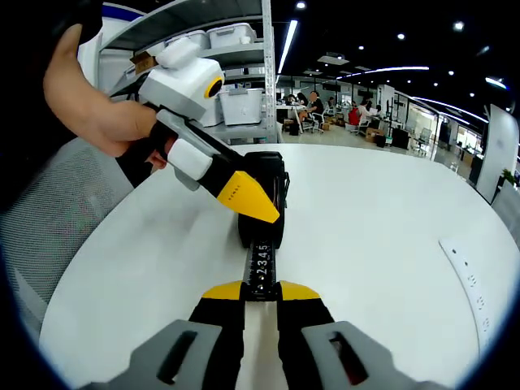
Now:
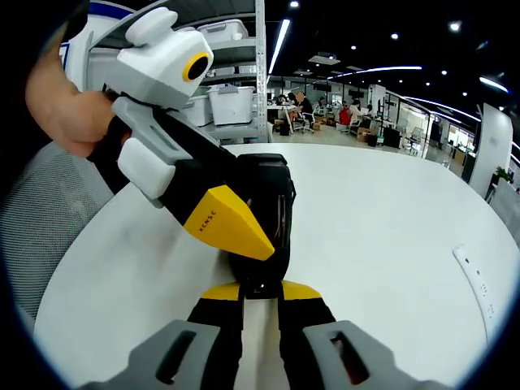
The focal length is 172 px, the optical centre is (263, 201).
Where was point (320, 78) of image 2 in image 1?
[329, 78]
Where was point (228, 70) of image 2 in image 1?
[238, 71]
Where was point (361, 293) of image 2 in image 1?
[343, 265]
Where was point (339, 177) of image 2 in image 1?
[336, 174]
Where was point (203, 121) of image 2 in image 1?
[214, 121]
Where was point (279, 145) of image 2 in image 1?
[288, 146]
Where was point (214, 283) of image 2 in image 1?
[226, 252]
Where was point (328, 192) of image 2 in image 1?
[325, 186]
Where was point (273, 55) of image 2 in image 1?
[282, 55]
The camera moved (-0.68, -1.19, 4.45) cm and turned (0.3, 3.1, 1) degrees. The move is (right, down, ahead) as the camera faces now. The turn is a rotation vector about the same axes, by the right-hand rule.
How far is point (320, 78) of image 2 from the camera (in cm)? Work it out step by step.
In image 1: (329, 78)
Lens distortion: too large to triangulate
Depth by eye ~ 466.9 cm
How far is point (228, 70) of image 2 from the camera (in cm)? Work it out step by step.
In image 1: (238, 71)
Lens distortion: too large to triangulate
Depth by eye ~ 158.1 cm
